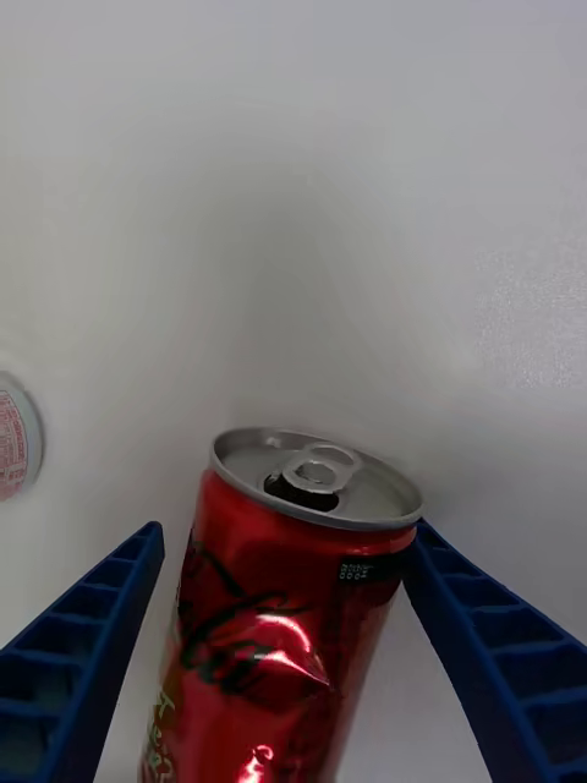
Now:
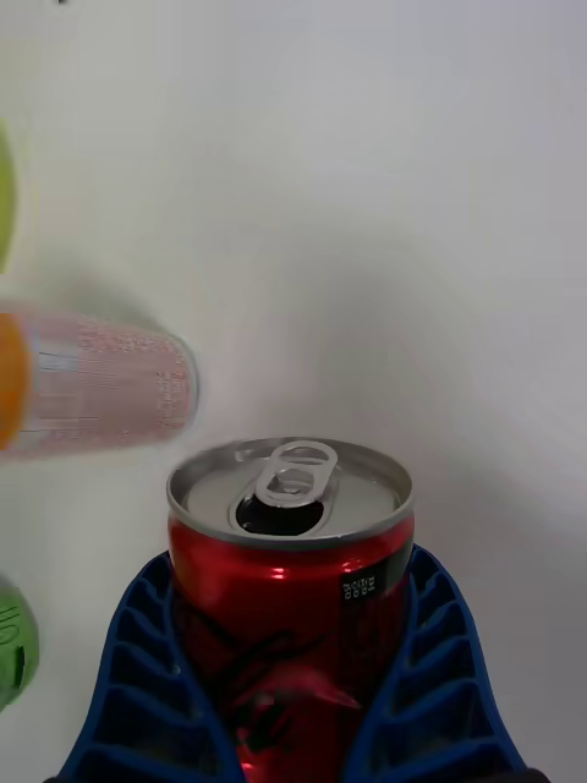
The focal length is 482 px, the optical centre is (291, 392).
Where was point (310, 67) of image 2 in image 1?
out of view
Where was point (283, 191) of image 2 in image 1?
[62, 146]
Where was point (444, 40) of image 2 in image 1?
out of view
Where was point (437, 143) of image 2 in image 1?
[226, 33]
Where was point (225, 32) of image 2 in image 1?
out of view
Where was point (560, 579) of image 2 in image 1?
[502, 534]
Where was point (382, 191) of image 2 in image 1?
[177, 115]
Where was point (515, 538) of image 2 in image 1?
[441, 501]
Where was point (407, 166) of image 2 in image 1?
[199, 74]
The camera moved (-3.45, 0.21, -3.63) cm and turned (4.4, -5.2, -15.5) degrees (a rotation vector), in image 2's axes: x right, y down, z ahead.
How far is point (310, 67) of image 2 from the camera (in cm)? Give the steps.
In image 1: out of view, so can't triangulate
Estimated depth ≈ 20.1 cm
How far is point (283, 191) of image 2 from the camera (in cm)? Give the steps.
In image 1: (62, 146)
Lens distortion: small
With the camera's turn undone = (62, 146) rotated by (-4.4, 5.2, 15.5) degrees = (184, 155)
Parallax in x = 184 - 283 = -99 px
Pixels from centre = 184 - 291 = -107 px
Depth = (focal length × move right - pixels from centre × move ahead) / parallax = (482 × (-3.45) - (-107) × (-3.63)) / (-99) = (-1662.9 - 388.41) / (-99) = -2051.31 / (-99) = 20.7 cm
